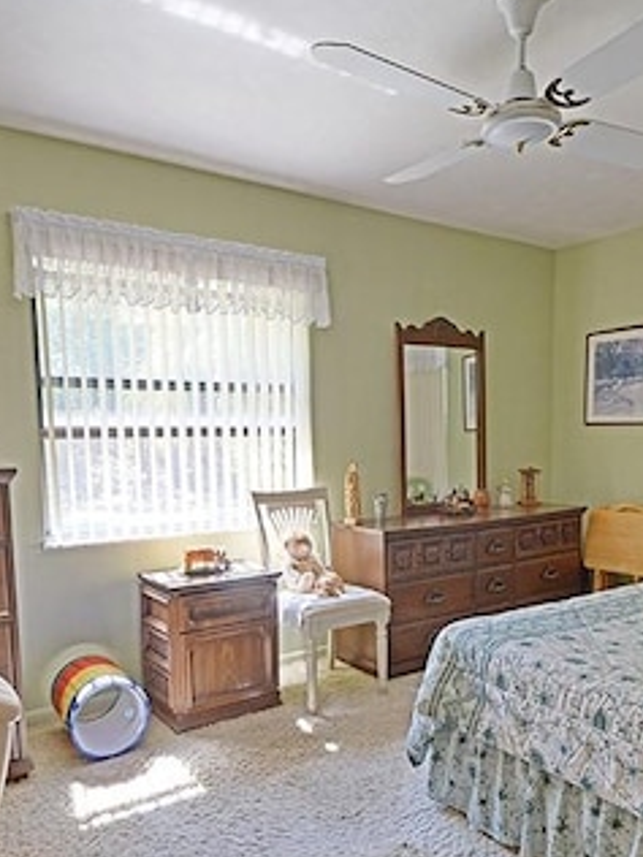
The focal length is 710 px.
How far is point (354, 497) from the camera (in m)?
4.12
